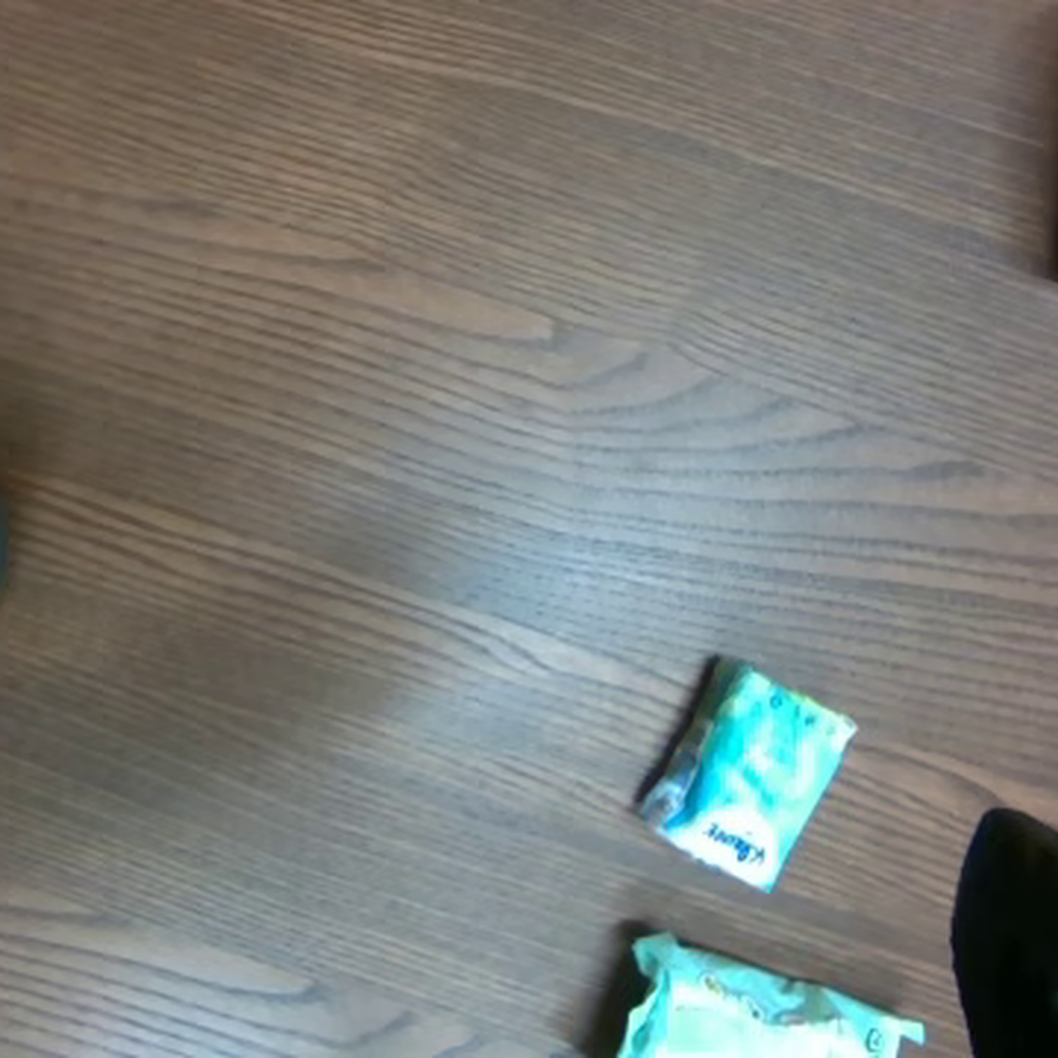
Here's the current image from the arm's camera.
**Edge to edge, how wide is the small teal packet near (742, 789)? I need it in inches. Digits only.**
2.1

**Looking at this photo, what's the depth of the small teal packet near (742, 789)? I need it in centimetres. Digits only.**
35.4

